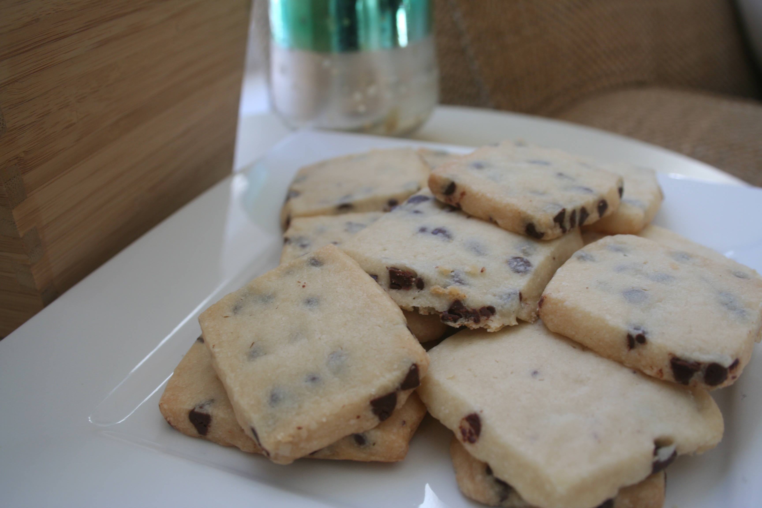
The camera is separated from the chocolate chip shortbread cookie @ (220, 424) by 178 mm.
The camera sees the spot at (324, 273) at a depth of 198 mm.
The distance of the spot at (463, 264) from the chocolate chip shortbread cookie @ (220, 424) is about 74 mm.
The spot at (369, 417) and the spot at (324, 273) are 45 mm apart.
